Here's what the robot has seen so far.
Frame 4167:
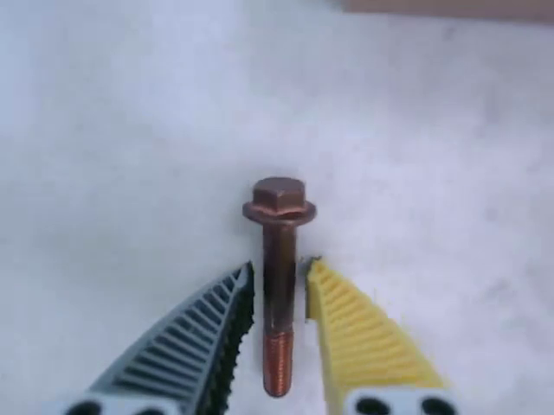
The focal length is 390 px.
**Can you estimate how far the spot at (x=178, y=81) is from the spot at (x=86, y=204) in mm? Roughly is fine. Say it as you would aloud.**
fifty-six millimetres

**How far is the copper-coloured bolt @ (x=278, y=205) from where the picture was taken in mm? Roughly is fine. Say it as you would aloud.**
one hundred fourteen millimetres

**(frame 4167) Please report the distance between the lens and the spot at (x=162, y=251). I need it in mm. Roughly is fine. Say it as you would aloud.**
one hundred forty-six millimetres

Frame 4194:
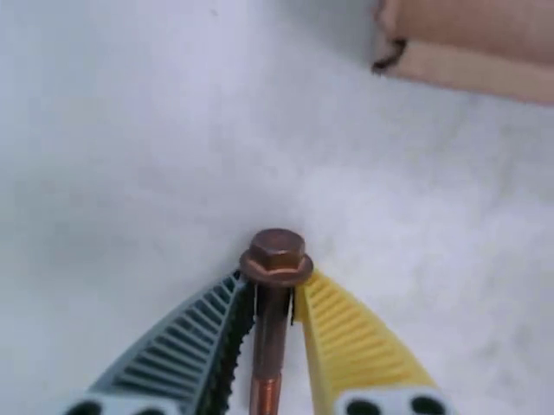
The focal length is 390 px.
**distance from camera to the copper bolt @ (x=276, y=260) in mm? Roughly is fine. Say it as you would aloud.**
one hundred sixteen millimetres

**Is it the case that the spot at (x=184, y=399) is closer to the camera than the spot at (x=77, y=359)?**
yes

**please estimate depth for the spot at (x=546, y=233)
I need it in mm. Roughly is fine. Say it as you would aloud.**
one hundred thirty-nine millimetres

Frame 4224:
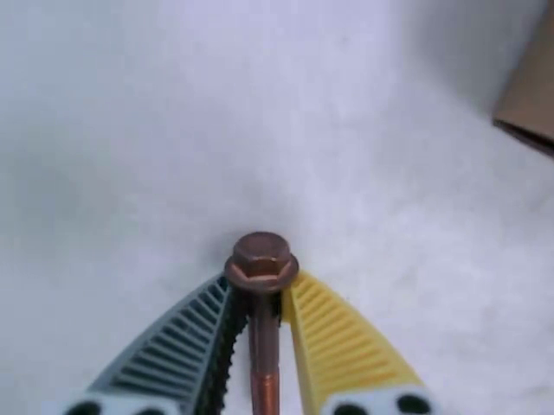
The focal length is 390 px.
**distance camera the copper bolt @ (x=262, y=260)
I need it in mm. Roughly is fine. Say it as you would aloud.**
one hundred fourteen millimetres

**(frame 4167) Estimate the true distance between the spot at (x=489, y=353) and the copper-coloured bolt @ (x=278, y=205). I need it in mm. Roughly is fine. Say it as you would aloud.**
one hundred five millimetres

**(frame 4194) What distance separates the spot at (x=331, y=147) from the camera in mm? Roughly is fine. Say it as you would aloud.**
one hundred thirty-three millimetres

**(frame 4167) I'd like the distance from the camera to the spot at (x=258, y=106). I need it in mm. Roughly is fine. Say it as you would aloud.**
one hundred thirty-two millimetres

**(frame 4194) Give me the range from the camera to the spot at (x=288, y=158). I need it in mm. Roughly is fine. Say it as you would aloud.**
one hundred thirty-four millimetres

